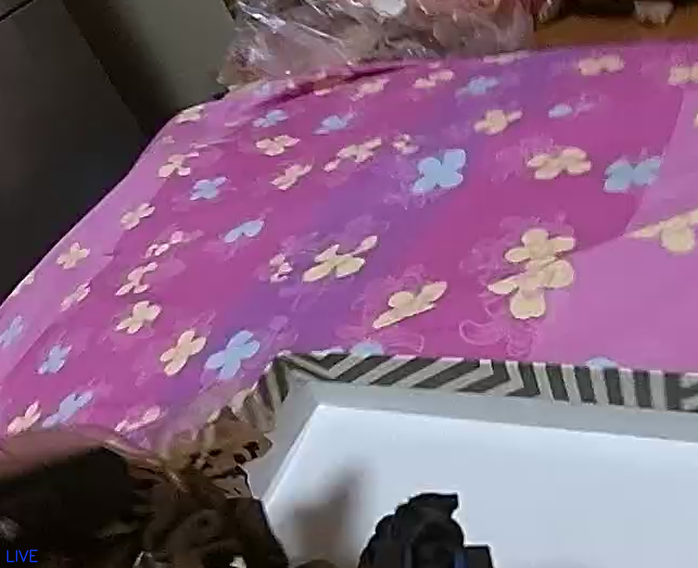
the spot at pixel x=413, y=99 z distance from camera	608 mm
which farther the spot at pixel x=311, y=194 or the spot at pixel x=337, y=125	The spot at pixel x=337, y=125
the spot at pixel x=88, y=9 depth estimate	1531 mm
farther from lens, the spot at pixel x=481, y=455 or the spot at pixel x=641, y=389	The spot at pixel x=481, y=455
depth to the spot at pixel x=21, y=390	511 mm
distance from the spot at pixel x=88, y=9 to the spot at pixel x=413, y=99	1303 mm
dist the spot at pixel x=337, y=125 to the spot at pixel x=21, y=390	376 mm
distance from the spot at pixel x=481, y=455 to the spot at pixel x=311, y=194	321 mm
